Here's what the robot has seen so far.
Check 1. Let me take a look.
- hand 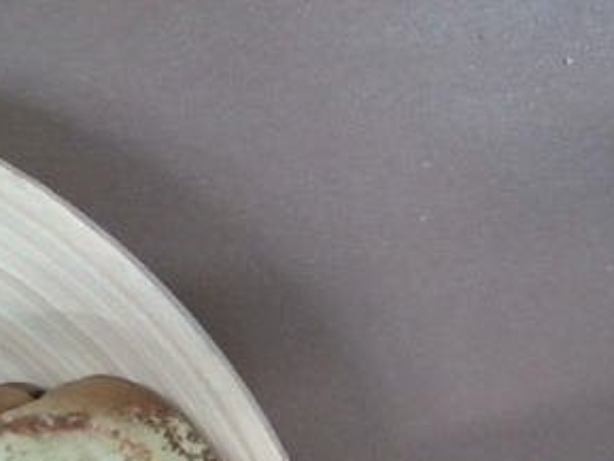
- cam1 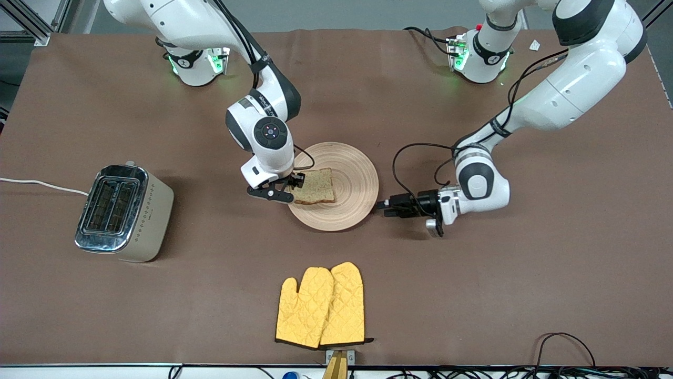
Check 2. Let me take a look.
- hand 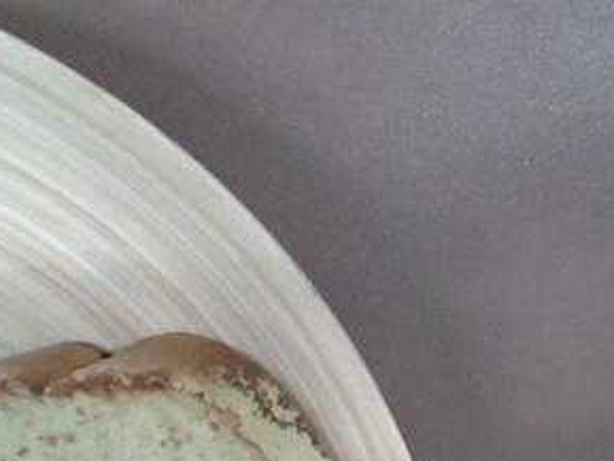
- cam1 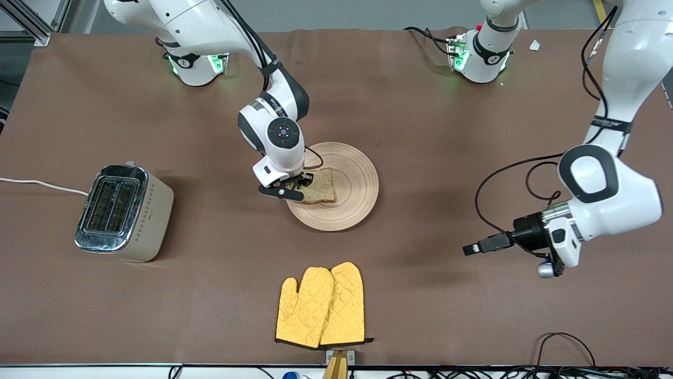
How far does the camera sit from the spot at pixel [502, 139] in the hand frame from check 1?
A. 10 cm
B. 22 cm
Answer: B
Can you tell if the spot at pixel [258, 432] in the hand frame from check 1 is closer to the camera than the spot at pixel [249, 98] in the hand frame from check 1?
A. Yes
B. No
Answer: A
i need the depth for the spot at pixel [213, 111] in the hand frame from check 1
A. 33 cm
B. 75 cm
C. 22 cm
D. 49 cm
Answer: C
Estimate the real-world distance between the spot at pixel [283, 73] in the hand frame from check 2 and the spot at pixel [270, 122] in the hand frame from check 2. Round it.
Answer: 1 cm
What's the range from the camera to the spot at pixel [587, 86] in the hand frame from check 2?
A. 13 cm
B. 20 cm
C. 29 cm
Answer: B
